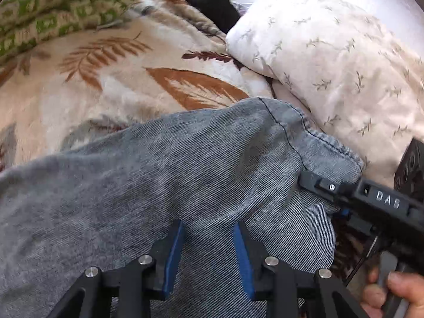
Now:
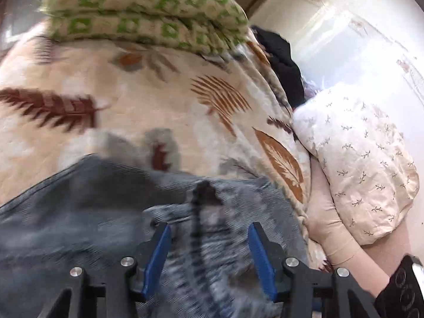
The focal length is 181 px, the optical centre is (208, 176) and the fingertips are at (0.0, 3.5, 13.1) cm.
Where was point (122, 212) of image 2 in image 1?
out of view
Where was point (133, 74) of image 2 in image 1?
[4, 85]
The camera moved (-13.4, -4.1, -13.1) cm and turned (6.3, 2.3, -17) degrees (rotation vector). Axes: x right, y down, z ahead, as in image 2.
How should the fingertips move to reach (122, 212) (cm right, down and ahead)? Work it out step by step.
Match in image 1: out of view, so can't triangulate
Estimated depth ≈ 13.7 cm
Right of the camera ≈ -7.1 cm
Down from the camera ≈ 3.0 cm
Offset = (right, down, depth) − fingertips = (-7.1, 3.0, 13.7) − (0.0, 3.5, 13.1) = (-7.1, -0.5, 0.6) cm
Would the fingertips close on that exact spot? no
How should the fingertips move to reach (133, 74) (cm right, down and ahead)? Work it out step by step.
Match in image 1: (4, 85)
Lens distortion: too large to triangulate
Estimated depth ≈ 23.5 cm
Right of the camera ≈ -11.8 cm
Down from the camera ≈ -16.3 cm
Offset = (right, down, depth) − fingertips = (-11.8, -16.3, 23.5) − (0.0, 3.5, 13.1) = (-11.8, -19.8, 10.4) cm
Would the fingertips close on that exact spot? no
